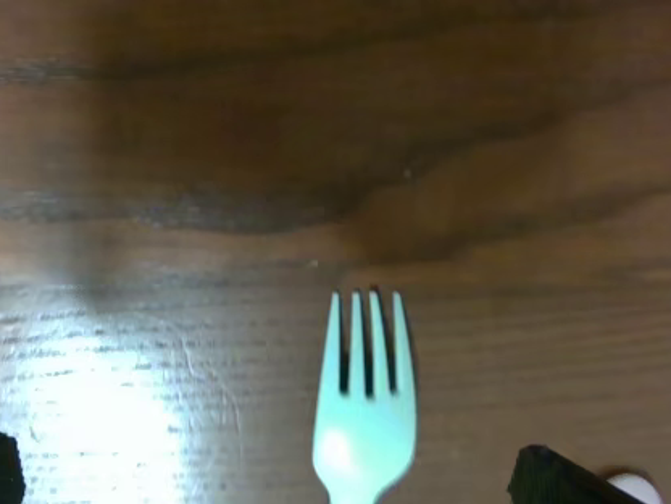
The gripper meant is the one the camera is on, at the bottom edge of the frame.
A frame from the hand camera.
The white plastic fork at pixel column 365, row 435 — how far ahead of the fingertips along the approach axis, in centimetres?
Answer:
3.4 cm.
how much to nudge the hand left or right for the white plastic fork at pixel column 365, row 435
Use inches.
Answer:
Right by 1.0 in.
